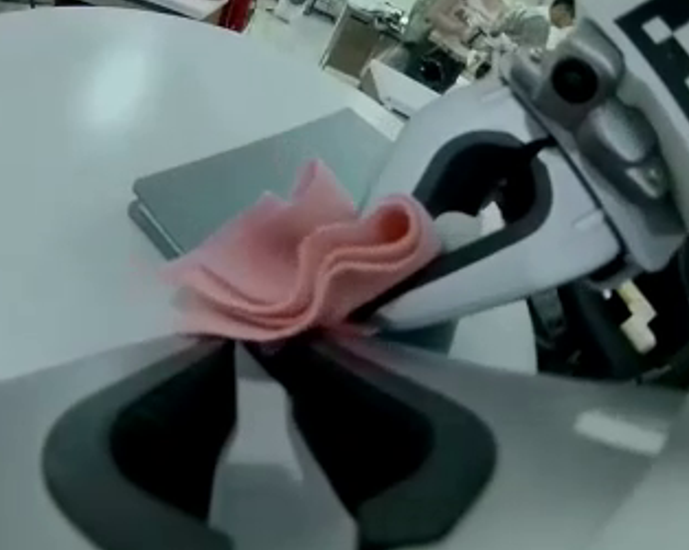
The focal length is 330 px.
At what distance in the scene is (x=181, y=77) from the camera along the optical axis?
0.208m

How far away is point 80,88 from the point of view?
0.145 m

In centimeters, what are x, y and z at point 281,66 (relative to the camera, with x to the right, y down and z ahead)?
(-6.2, -23.0, 31.4)

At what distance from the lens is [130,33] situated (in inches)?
8.02

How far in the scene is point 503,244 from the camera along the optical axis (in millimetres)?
129

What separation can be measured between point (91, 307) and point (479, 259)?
147mm

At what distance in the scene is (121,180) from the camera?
136 millimetres

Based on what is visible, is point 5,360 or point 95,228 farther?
point 95,228

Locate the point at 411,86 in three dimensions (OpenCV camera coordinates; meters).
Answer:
(0.333, -0.805, 1.321)

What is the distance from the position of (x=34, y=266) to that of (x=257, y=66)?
0.291 meters

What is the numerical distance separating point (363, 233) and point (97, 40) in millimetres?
283

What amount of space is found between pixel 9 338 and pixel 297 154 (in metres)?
0.176

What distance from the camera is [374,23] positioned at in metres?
2.716

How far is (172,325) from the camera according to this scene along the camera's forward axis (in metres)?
0.121

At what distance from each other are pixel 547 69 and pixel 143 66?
27.0cm

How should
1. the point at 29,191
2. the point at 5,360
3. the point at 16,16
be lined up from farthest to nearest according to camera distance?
the point at 16,16
the point at 29,191
the point at 5,360

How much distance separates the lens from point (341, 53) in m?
3.017

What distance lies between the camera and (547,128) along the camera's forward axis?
4.97 inches

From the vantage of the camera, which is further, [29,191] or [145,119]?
[145,119]

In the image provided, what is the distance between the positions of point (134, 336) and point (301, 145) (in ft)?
0.499

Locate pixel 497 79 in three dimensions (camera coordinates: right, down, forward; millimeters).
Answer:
(76, -84, 134)

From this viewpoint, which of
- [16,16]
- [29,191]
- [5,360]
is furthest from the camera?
[16,16]

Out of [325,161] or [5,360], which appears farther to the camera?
[325,161]
